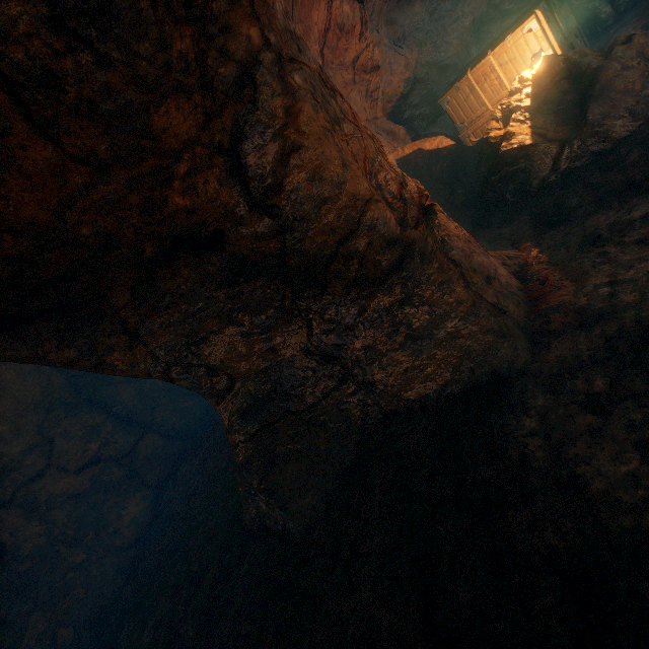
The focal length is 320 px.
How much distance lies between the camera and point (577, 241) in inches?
137

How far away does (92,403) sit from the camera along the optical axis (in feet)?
29.0

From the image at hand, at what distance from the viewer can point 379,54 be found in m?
8.04

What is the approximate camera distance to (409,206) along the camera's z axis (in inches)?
130

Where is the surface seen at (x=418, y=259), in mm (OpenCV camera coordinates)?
(930, -648, 3217)

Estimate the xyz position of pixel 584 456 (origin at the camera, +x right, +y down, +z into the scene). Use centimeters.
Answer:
(163, 83, 204)

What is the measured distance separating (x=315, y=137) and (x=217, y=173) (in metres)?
0.78

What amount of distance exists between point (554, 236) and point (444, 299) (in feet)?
6.42

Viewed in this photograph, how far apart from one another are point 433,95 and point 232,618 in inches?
454

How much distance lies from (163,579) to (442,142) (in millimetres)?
9440

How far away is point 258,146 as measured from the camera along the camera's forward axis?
7.89 feet

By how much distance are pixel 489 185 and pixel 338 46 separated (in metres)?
4.41

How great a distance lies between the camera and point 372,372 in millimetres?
3443

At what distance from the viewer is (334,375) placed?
12.5ft

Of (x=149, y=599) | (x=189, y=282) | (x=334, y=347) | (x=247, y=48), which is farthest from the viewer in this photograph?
(x=149, y=599)

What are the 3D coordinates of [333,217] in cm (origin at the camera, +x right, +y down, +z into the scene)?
(7, -89, 270)

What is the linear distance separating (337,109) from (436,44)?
8.34m

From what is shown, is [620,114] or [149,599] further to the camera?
[149,599]

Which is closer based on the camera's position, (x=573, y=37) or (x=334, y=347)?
(x=334, y=347)

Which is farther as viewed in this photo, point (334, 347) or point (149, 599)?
point (149, 599)

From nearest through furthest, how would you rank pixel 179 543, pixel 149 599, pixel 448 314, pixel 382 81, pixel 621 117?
1. pixel 448 314
2. pixel 621 117
3. pixel 149 599
4. pixel 179 543
5. pixel 382 81

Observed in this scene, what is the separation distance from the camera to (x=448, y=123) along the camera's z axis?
9.24m

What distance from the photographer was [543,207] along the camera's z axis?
4.65 meters
